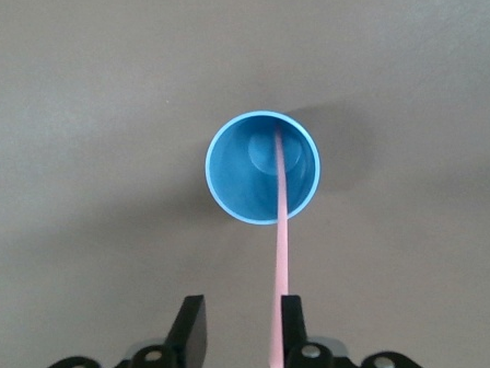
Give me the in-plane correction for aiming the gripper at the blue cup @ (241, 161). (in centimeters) left by 1.2, up by 3.7
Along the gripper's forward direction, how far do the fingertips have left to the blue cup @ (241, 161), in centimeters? 21.2
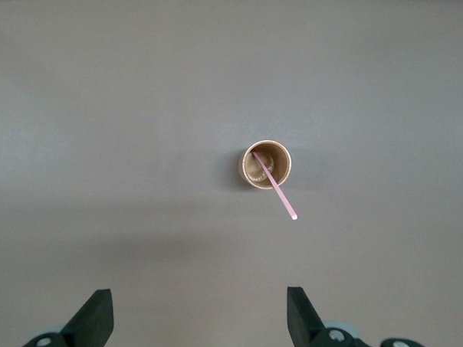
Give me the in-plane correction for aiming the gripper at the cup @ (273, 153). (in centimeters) right by 11.6, up by 7.2
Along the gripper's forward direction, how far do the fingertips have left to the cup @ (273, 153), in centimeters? 40.9
